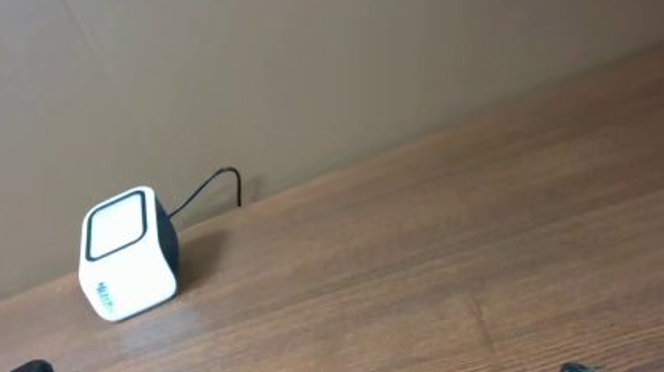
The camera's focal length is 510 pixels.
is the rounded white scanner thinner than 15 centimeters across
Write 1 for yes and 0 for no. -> 1
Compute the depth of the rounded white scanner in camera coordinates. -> about 52.0 centimeters
